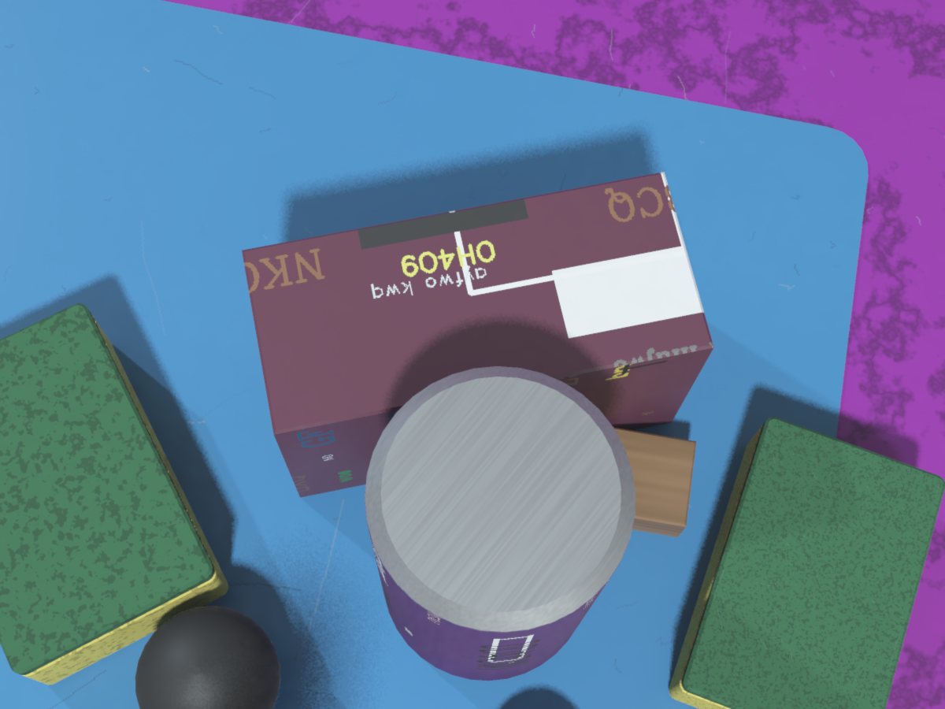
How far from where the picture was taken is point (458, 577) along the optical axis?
1.082 ft

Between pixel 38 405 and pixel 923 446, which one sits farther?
pixel 923 446

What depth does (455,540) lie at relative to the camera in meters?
0.333

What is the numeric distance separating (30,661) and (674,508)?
200 millimetres

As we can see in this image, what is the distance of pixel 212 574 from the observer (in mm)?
418

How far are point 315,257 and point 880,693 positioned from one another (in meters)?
0.209

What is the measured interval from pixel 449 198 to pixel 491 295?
0.104 m

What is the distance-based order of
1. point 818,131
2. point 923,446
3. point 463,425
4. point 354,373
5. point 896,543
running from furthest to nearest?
point 818,131 > point 923,446 > point 896,543 > point 354,373 > point 463,425

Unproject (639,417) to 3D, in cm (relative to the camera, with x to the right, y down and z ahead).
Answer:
(5.4, 2.0, 45.3)

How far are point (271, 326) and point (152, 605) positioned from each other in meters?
0.092

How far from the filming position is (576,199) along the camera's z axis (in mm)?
410

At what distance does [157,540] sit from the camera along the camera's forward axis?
41.8cm

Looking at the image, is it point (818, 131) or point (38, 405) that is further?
point (818, 131)

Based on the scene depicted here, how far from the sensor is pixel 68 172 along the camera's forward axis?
495 millimetres

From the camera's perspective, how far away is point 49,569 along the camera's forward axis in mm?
414

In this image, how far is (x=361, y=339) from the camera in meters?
0.394

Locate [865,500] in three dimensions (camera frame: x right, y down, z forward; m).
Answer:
(0.121, 0.045, 0.431)
